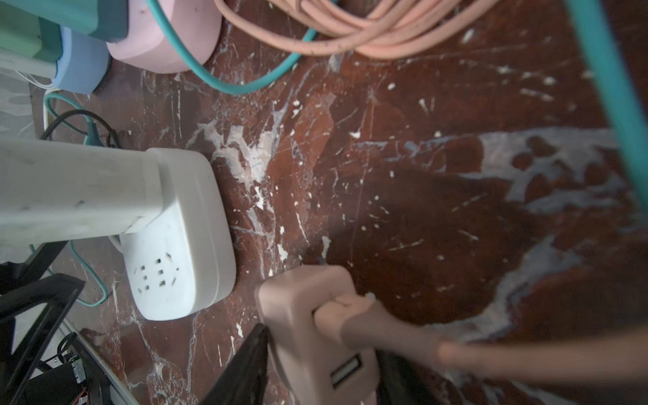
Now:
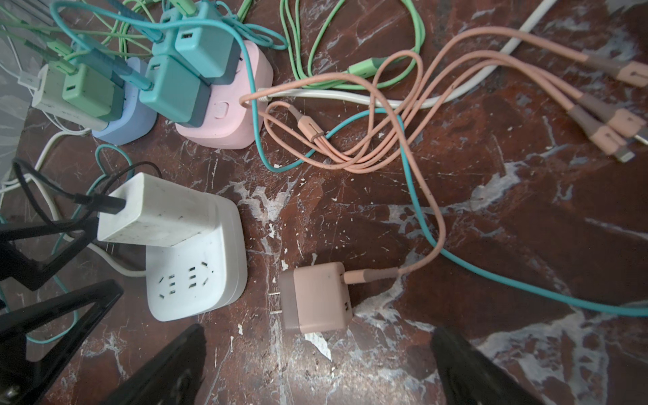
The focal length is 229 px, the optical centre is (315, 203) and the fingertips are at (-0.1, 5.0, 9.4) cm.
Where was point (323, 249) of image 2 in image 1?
[339, 230]
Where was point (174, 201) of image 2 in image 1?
[55, 180]
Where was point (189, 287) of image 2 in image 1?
[159, 284]
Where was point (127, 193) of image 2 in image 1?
out of view
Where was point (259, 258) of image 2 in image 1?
[248, 240]
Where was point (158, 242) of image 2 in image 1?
[90, 234]
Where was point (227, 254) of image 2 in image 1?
[192, 243]
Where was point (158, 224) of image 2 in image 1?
[40, 221]
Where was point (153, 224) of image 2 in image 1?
[31, 223]
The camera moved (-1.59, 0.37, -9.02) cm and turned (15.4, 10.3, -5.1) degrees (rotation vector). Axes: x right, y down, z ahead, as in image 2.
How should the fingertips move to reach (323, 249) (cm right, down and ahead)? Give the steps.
Same point in image 1: (339, 230)
Lens distortion: small
Without the rotation = (339, 230) rotated by (-15.4, -10.3, 5.1) degrees = (292, 296)
Parallax in y = 296 - 249 = 47 px
Pixels from centre = 296 - 203 = 93 px
Depth = (focal length * move down - pixels from centre * move ahead) / parallax = (229 * 0.37 - 93 * (-9.02)) / 47 = (84.73 - (-838.86)) / 47 = 923.59 / 47 = 19.7 cm
Right of the camera ≈ 0.6 cm
Down from the camera ≈ 3.7 cm
Offset = (right, down, depth) - fingertips = (0.6, 3.7, 19.7) - (-0.1, 5.0, 9.4) = (0.7, -1.3, 10.3) cm
If I closed now, would that point be between the fingertips? no
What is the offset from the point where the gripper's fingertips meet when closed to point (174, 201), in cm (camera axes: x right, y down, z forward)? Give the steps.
Same point in image 1: (55, 180)
Lens distortion: small
Without the rotation = (55, 180) rotated by (-15.4, -10.3, 5.1) degrees = (-61, 213)
Parallax in x = -61 - 174 = -235 px
Pixels from centre = -61 - 315 = -376 px
Depth = (focal length * move right - pixels from centre * move ahead) / parallax = (229 * (-1.59) - (-376) * (-9.02)) / (-235) = (-364.11 - 3391.52) / (-235) = -3755.63 / (-235) = 16.0 cm
Right of the camera = (x - centre x) * depth / focal length = (174 - 315) * 16.0 / 229 = -9.9 cm
Down from the camera = (y - centre y) * depth / focal length = (201 - 203) * 16.0 / 229 = -0.1 cm
Offset = (right, down, depth) - fingertips = (-9.9, -0.1, 16.0) - (-0.1, 5.0, 9.4) = (-9.8, -5.1, 6.6) cm
If I closed now, would that point be between the fingertips? no
